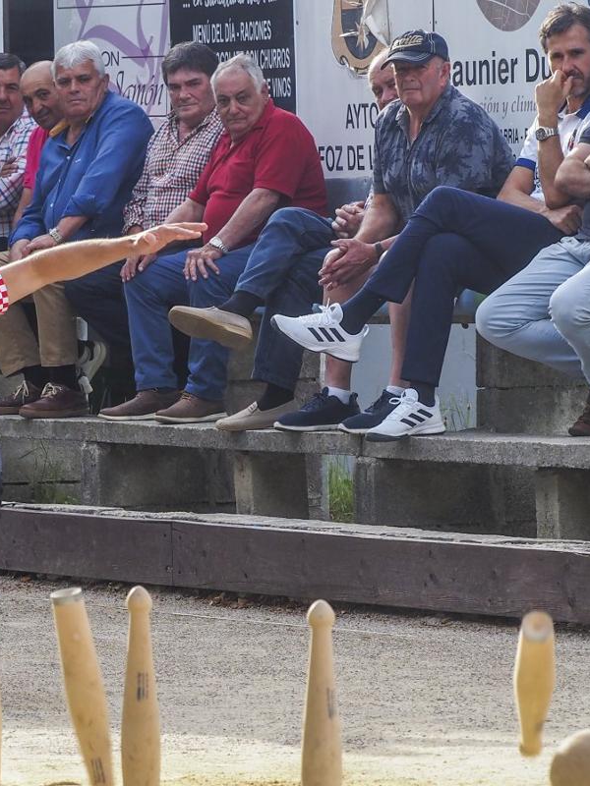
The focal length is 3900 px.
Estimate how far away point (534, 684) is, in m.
6.59
